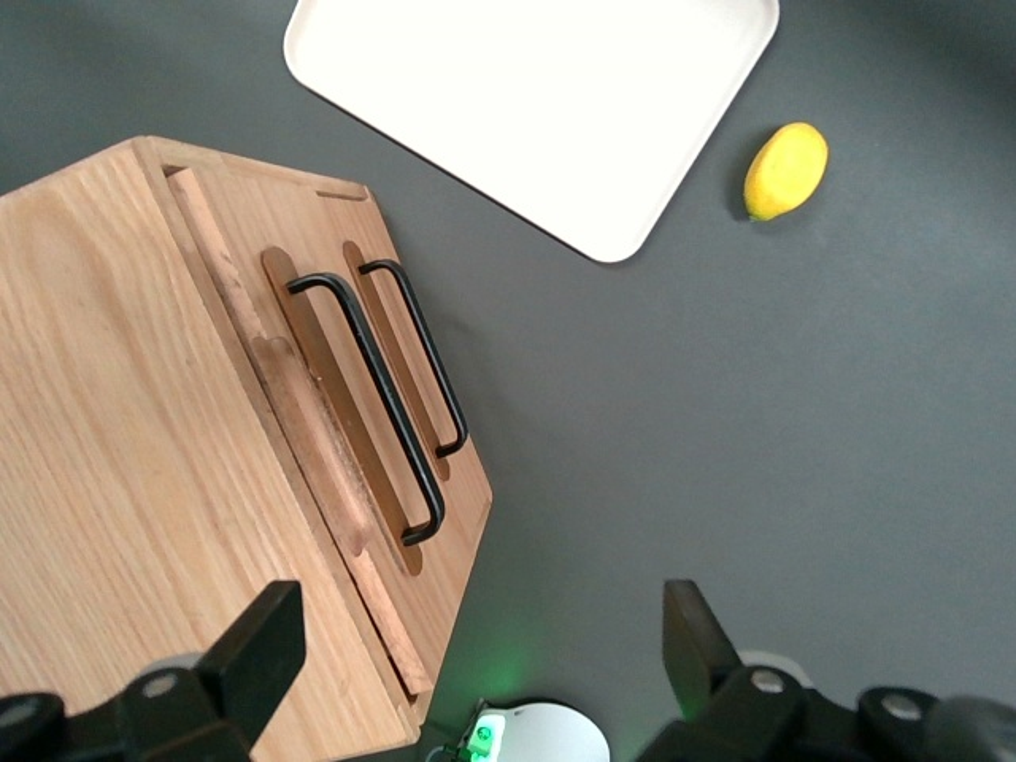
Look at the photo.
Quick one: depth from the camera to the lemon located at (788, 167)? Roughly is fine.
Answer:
20 inches
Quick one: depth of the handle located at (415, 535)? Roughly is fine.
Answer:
14 inches
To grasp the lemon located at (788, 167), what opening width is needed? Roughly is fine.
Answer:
2 inches
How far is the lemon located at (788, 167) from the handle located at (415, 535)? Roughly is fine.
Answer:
17 inches
